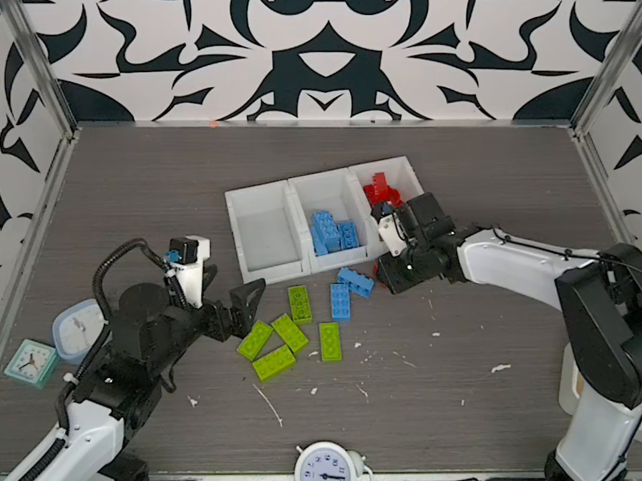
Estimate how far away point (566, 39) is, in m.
1.129
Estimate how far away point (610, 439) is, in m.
0.577
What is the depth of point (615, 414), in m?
0.545
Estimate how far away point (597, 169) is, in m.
1.239
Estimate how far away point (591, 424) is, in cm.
59.3
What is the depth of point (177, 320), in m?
0.636
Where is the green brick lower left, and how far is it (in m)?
(273, 364), 0.873 m
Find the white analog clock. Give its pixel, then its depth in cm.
(326, 472), 76.3 cm
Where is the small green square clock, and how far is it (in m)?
(33, 362), 0.871 m
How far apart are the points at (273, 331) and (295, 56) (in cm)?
57.6
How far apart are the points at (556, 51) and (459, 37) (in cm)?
21.9
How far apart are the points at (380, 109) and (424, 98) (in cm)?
10.5
